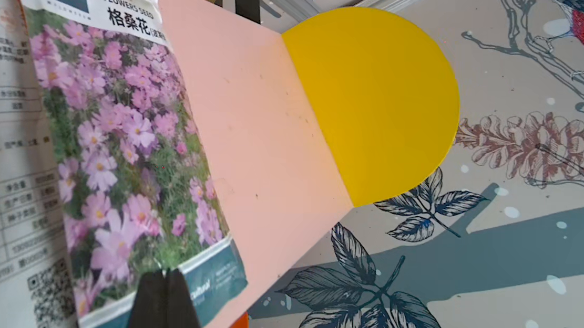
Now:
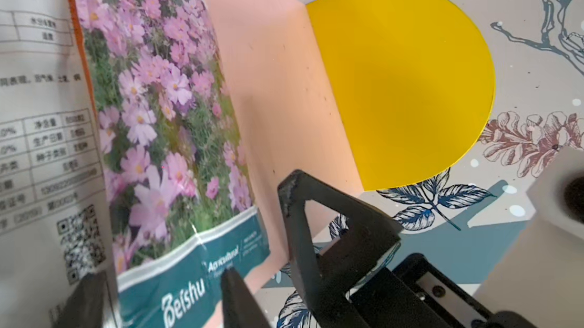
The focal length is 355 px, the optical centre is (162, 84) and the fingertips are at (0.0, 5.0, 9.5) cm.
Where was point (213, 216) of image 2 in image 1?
[180, 252]
